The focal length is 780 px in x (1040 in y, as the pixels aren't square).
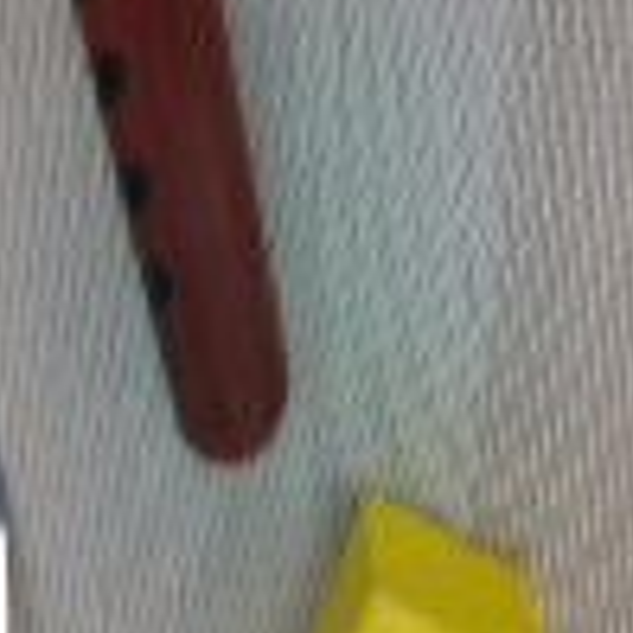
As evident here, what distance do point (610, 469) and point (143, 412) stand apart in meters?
0.078

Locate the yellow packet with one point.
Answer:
[425,617]

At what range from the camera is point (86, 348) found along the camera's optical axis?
0.405 ft

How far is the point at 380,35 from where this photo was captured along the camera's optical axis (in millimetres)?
113

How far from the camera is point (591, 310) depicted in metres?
0.126

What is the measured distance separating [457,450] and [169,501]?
49mm

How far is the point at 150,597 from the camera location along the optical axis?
5.32 inches

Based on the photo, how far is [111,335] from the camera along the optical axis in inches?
4.84

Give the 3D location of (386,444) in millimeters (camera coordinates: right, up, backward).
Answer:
(12, -16, -130)

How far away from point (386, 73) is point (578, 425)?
55mm

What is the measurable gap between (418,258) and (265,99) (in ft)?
0.099

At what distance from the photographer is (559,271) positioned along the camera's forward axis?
12.4cm

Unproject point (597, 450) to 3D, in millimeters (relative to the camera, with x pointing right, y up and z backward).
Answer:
(47, -17, -133)

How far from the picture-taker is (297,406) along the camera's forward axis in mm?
127

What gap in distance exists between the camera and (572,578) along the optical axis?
13.9 cm

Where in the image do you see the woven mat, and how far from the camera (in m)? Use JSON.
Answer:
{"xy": [521, 182], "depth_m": 0.120}

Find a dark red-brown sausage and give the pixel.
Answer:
(188,188)
